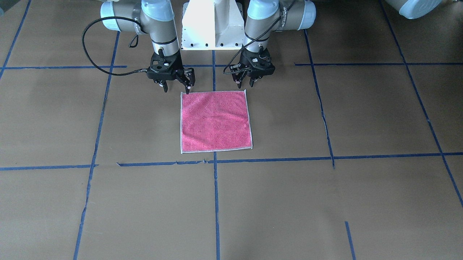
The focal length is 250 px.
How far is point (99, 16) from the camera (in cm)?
108.1
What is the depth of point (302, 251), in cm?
73.1
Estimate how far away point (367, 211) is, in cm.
78.7
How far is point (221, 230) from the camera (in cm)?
74.8
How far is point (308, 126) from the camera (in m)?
0.903
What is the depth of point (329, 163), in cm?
85.1
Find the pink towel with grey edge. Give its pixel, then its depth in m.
(211, 121), 0.888 m
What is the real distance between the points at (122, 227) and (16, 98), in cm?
62.2
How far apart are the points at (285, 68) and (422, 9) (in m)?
0.452
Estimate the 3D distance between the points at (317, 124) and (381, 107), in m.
0.274
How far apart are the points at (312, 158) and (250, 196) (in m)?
0.250
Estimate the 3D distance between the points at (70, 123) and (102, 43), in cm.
36.2
